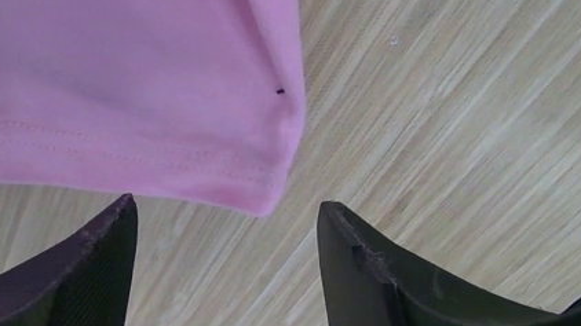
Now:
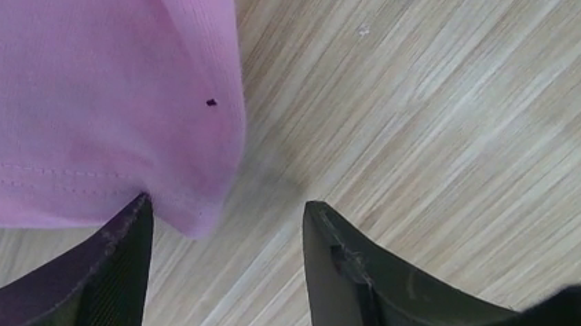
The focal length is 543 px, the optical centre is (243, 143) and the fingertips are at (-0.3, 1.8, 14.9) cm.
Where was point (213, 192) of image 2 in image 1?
[278, 169]
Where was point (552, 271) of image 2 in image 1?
[570, 261]
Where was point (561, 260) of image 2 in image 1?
[576, 251]
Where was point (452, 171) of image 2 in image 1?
[471, 160]
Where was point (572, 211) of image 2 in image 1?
[580, 202]
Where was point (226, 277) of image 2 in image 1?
[281, 252]
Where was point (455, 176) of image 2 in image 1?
[473, 165]
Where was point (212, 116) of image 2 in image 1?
[280, 103]
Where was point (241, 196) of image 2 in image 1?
[297, 177]
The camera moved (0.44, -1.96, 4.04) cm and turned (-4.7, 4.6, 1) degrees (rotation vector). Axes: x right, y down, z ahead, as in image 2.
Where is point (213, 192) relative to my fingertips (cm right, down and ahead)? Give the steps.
Same point in image 1: (278, 169)
Lens distortion: small
Without the rotation = (278, 169) rotated by (4.7, -4.6, -1) degrees = (234, 124)
Disparity in y = 124 - 192 = -68 px
Pixels from centre = 124 - 143 = -19 px
Depth = (focal length × move down - pixels from centre × move ahead) / disparity = (543 × (-1.96) - (-19) × 4.04) / (-68) = (-1064.28 - (-76.76)) / (-68) = -987.52 / (-68) = 14.5 cm
Right of the camera = (x - centre x) × depth / focal length = (213 - 243) × 14.5 / 543 = -0.8 cm
Down from the camera = (y - centre y) × depth / focal length = (192 - 143) × 14.5 / 543 = 1.3 cm
From the fingertips = (right, down, depth) - fingertips = (-0.8, 1.3, 14.5) - (-0.3, 1.8, 14.9) = (-0.5, -0.5, -0.4) cm
Would closing now pinch that exact spot? yes
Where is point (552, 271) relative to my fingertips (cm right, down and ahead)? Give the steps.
Same point in image 1: (570, 261)
Lens distortion: small
Without the rotation = (570, 261) rotated by (4.7, -4.6, -1) degrees = (511, 206)
Disparity in y = 206 - 271 = -65 px
Pixels from centre = 206 - 143 = 63 px
Depth = (focal length × move down - pixels from centre × move ahead) / disparity = (543 × (-1.96) - 63 × 4.04) / (-65) = (-1064.28 - 254.52) / (-65) = -1318.8 / (-65) = 20.3 cm
Right of the camera ≈ 11.7 cm
Down from the camera ≈ 4.9 cm
From the fingertips = (right, down, depth) - fingertips = (11.7, 4.9, 20.3) - (-0.3, 1.8, 14.9) = (12.0, 3.1, 5.4) cm
Would closing now pinch that exact spot? no
